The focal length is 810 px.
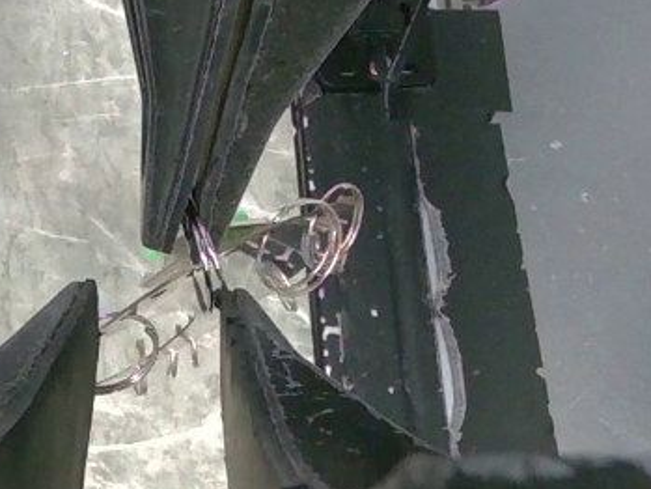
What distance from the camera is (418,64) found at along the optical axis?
1.578 feet

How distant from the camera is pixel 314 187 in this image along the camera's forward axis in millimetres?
457

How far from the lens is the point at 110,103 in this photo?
17.73 inches

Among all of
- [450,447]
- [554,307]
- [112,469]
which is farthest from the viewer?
[554,307]

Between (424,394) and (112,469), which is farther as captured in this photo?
(424,394)

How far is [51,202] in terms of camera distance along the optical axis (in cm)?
43.1

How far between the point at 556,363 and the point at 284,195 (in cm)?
17.0

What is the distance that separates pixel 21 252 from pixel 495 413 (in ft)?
0.871

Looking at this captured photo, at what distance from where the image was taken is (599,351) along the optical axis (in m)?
0.461

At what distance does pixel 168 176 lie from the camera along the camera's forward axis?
5.43 inches

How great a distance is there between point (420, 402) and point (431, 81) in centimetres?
18.2

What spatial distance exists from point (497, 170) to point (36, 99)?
26.6 centimetres

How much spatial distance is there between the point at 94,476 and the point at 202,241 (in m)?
0.295

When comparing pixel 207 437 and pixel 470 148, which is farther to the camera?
pixel 470 148

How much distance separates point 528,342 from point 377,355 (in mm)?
81

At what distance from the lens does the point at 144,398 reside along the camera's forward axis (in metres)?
0.417

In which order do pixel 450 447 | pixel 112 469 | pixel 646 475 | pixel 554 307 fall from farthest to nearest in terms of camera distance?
pixel 554 307 → pixel 450 447 → pixel 112 469 → pixel 646 475

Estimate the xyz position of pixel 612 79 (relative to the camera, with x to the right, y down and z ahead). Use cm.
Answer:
(16.7, -9.8, 50.3)

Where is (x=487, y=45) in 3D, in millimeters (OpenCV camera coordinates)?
(94, -118, 493)

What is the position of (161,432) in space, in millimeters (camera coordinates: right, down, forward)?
(-85, 97, 414)

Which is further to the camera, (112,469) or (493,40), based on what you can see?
(493,40)

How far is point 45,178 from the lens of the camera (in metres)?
0.434

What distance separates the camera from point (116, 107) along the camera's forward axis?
1.477 feet
